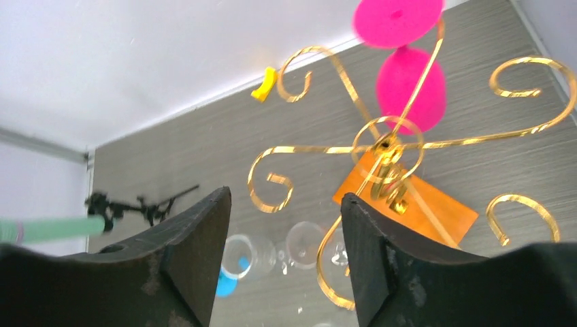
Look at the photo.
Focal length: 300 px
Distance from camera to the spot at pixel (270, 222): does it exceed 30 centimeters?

Yes.

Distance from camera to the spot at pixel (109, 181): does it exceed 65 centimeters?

Yes.

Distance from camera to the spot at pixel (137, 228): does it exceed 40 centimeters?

Yes.

